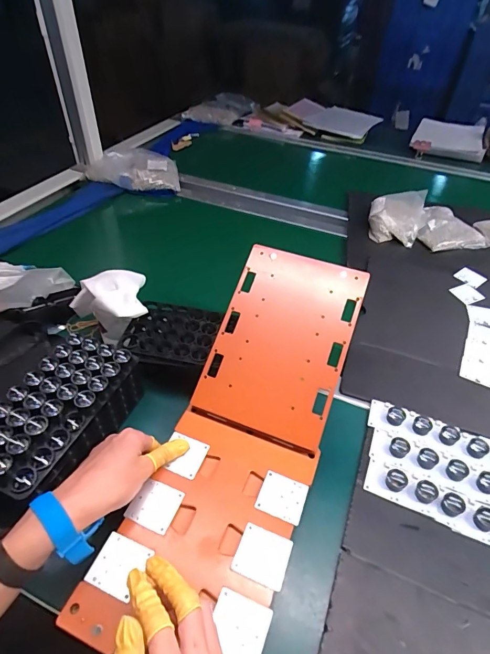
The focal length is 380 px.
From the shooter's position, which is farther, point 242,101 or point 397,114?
point 397,114

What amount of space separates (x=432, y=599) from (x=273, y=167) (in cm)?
126.5

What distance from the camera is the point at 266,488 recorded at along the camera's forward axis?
0.412 meters

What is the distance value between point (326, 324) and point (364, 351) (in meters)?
0.149

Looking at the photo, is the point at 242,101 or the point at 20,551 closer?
the point at 20,551

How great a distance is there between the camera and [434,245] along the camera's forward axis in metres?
0.809

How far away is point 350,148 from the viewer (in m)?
1.267

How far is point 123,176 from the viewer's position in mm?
932

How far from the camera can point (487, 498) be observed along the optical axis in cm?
44.0

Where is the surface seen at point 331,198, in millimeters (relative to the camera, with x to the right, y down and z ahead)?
(317, -468, 1393)

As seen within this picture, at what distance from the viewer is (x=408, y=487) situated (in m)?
0.440

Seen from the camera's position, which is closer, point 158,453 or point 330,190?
point 158,453

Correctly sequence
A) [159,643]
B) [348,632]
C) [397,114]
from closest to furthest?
1. [159,643]
2. [348,632]
3. [397,114]

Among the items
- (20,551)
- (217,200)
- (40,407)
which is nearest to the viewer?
(20,551)

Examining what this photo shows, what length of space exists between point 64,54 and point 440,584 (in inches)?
53.14

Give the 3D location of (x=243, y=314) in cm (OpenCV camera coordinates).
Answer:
(-0.2, -1.6, 49.6)

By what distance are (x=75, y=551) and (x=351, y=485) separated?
0.294m

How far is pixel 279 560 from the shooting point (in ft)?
1.185

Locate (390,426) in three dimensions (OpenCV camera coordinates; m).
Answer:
(0.190, 0.131, 0.499)

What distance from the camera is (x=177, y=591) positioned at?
11.50 inches

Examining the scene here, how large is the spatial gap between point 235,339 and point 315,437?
5.94 inches

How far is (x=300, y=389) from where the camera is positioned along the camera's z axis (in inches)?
17.91

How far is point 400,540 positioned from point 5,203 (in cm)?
99.1
